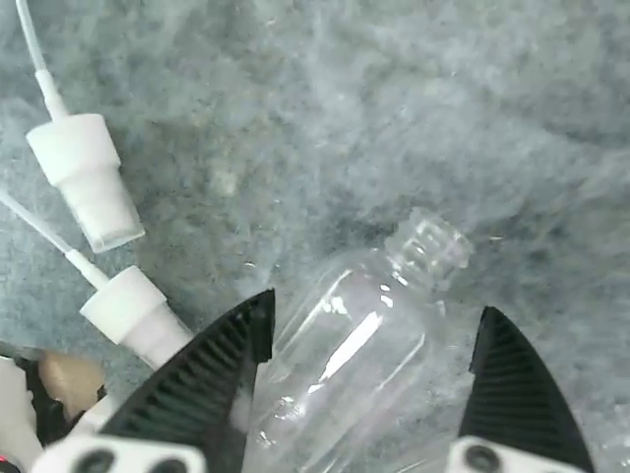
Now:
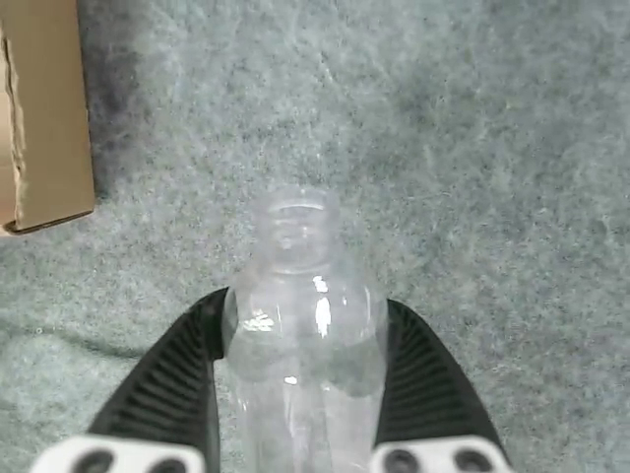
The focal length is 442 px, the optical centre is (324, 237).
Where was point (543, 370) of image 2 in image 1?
out of view
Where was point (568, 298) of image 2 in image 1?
out of view
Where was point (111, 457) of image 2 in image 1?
on the gripper
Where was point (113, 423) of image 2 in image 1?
on the gripper
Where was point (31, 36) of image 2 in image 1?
out of view
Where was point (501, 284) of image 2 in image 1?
out of view
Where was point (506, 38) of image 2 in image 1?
out of view
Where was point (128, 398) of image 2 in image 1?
on the gripper
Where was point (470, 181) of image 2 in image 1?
out of view
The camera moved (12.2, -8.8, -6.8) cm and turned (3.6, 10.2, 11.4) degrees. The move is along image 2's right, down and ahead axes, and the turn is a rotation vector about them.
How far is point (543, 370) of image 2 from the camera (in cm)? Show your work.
Same point in image 1: out of view, so can't triangulate
Depth by eye ~ 20.2 cm
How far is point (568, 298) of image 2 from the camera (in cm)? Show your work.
Same point in image 1: out of view, so can't triangulate
Depth by eye ~ 19.7 cm
